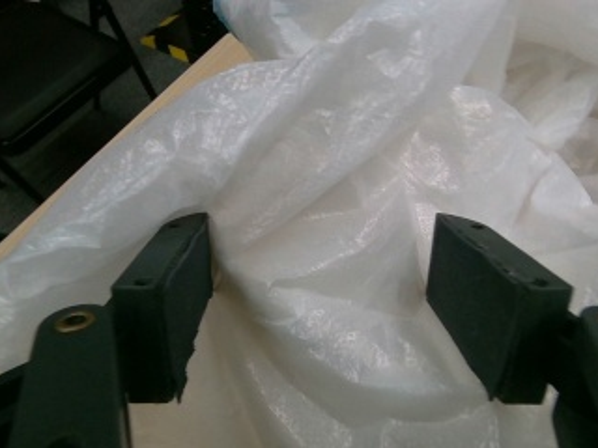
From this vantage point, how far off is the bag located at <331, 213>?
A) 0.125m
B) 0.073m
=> A
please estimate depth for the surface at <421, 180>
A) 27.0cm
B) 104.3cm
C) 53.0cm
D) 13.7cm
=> D
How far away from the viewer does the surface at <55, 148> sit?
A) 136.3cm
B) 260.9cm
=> A
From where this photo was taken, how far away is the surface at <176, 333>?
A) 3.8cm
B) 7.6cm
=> B
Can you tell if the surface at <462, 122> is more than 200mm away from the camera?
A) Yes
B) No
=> B
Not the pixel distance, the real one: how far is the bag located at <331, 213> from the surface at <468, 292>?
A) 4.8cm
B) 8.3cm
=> A
